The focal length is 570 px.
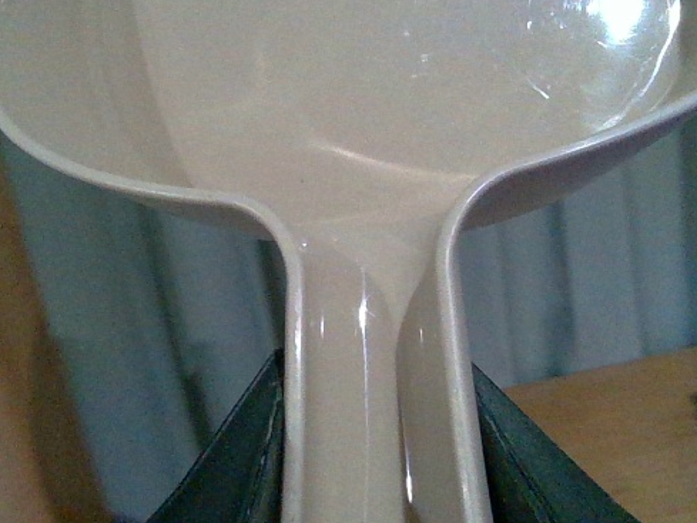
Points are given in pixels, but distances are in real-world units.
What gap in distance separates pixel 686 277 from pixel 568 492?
788 millimetres

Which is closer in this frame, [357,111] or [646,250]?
[357,111]

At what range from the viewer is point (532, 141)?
0.537 feet

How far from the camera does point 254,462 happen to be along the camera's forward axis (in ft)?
0.232

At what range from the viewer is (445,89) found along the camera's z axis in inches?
6.83

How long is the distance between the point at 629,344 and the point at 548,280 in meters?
0.144

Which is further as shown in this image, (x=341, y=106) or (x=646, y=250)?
(x=646, y=250)

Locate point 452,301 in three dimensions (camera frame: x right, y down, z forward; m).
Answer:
(0.015, 0.006, 0.083)

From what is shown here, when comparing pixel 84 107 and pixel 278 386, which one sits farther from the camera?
pixel 84 107

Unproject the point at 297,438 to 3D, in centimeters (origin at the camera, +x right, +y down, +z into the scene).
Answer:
(-0.7, 2.4, 7.7)

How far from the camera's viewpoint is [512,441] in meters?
0.077

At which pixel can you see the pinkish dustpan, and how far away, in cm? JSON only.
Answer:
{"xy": [359, 87], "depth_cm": 17.8}

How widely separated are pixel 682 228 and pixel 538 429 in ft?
2.500

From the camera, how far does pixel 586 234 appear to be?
0.732m

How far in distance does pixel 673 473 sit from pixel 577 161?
59.0cm

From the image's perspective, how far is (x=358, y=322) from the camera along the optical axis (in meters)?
0.094

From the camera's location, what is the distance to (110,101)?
0.595 ft

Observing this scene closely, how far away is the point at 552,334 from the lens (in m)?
0.757
